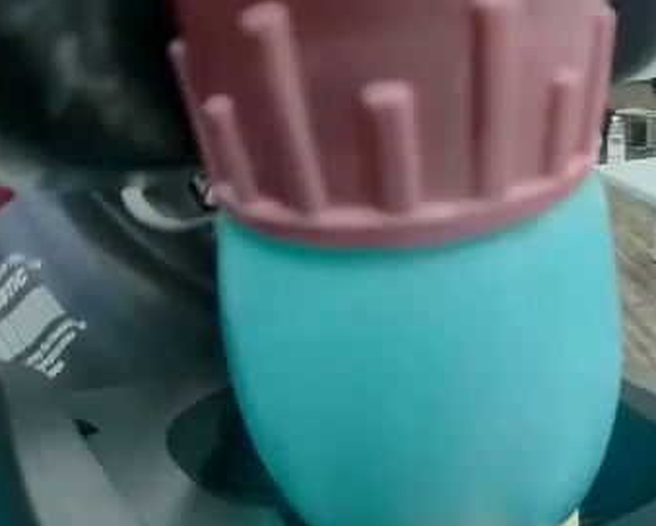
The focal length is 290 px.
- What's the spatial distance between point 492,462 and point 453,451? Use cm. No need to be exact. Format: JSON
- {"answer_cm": 1}
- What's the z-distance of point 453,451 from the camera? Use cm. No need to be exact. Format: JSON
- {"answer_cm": 5}
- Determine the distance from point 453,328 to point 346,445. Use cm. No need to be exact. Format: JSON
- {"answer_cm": 4}
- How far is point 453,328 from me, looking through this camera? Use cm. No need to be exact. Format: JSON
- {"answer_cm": 5}
